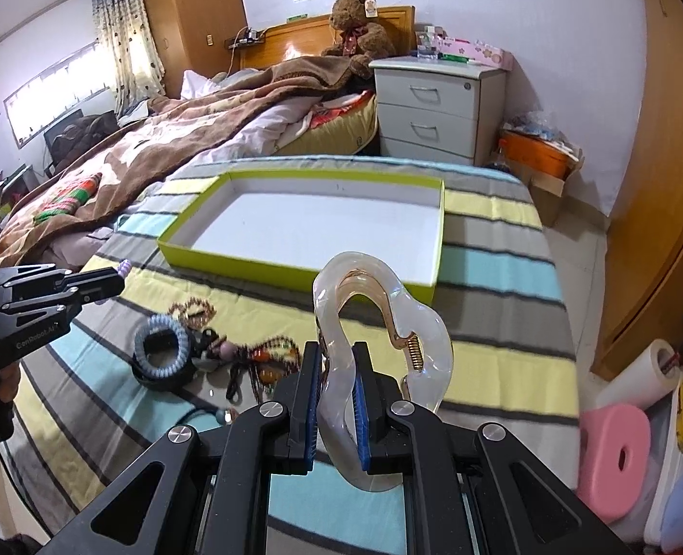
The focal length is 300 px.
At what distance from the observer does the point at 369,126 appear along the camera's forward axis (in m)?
1.021

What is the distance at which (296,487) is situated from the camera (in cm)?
14.2

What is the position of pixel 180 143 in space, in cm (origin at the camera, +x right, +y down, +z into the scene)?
(-52.6, -44.0, 79.7)

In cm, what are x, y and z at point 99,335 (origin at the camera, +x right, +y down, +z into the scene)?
(-25.6, 6.2, 23.2)

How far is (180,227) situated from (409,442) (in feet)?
1.077

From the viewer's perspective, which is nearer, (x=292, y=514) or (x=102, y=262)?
(x=292, y=514)

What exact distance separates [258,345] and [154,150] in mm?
873

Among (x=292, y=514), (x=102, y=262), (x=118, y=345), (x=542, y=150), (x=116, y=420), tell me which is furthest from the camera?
(x=542, y=150)

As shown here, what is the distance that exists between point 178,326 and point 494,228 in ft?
1.019

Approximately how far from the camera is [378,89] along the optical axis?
91.7 cm

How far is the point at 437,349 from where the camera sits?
0.097 meters

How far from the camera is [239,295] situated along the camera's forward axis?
0.828 feet

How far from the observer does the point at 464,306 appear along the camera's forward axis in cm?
21.9

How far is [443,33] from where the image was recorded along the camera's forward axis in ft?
3.094

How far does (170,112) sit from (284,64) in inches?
30.17

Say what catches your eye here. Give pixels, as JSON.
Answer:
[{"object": "clear hair clip", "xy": [427, 335]}]

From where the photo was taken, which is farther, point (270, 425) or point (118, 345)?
point (118, 345)

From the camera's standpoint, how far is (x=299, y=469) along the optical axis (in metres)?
0.063
